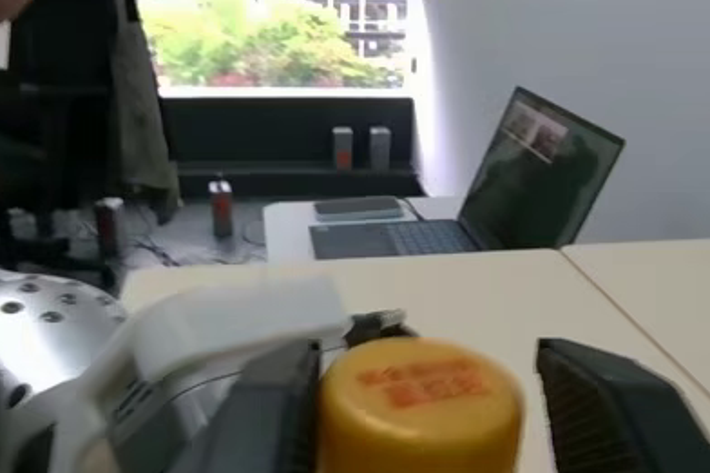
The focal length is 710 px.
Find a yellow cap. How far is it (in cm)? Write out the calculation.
Pixel: (421, 415)
Endpoints: (321, 441), (515, 467)
Apparent span = √((515 − 321)² + (467 − 441)²) = 196 px
Actual span ≈ 2.3 cm
Distance from the camera = focal length × actual span / apparent span = 710 × 2.3 / 196 = 8.3 cm
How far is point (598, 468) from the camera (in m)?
0.076
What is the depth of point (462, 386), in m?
0.088
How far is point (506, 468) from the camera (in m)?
0.084
